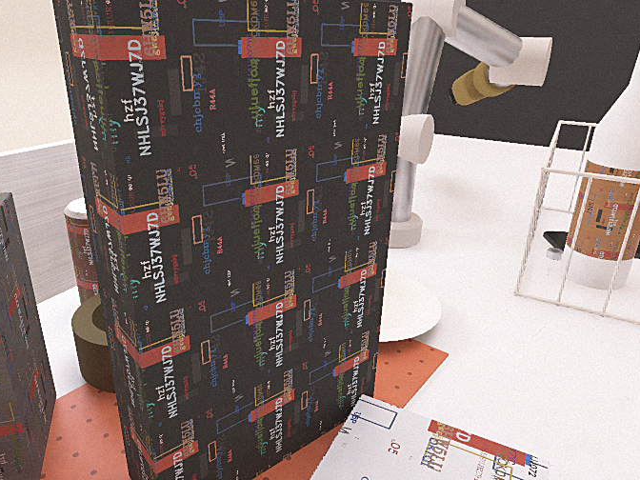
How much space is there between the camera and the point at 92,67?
0.193 m

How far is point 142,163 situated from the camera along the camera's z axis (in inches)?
8.20

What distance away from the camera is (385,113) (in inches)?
11.88

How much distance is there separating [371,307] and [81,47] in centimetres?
24.7

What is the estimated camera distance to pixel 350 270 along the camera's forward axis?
0.328m

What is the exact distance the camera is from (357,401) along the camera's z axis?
378 millimetres

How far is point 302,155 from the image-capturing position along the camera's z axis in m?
0.268

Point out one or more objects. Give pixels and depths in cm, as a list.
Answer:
- bottle (623, 153): 55.5 cm

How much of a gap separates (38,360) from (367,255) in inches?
9.91

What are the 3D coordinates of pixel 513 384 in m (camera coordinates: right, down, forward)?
(0.172, 0.128, 0.441)

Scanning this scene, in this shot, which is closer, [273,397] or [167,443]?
[167,443]

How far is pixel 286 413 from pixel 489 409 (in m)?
0.182

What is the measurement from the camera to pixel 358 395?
0.385 metres

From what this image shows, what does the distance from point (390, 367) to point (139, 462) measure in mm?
236

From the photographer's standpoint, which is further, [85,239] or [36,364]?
[85,239]

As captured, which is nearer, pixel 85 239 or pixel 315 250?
pixel 315 250

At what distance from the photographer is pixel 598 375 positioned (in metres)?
0.458

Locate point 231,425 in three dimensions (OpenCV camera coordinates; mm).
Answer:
(-55, 115, 299)
